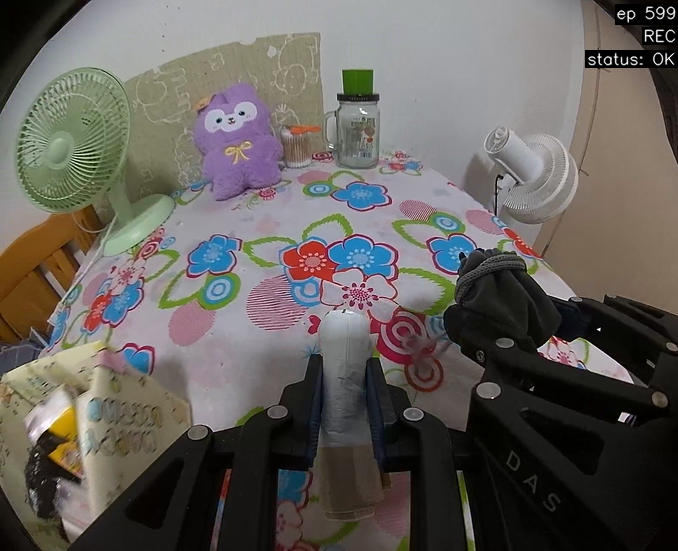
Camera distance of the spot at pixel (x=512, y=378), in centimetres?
6.5
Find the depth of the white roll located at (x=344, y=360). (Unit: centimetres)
11.1
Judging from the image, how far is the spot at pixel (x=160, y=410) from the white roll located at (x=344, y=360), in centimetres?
12.0
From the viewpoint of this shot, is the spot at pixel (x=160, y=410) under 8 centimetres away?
Nope
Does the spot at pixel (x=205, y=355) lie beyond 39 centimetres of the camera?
Nope
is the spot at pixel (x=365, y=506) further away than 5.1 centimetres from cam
Yep
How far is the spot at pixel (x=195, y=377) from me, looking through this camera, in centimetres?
18.3
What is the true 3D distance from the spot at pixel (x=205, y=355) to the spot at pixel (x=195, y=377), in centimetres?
2.2
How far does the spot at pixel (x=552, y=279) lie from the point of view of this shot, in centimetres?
24.4
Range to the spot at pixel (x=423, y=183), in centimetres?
39.2
